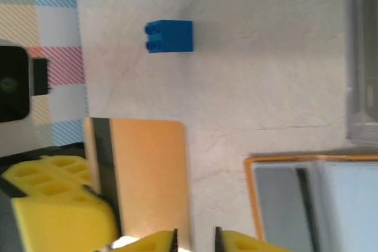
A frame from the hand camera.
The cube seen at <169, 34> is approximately 3.1 cm in width.
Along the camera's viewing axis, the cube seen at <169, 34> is 30.4 cm out.
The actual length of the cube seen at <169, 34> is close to 4.9 cm.
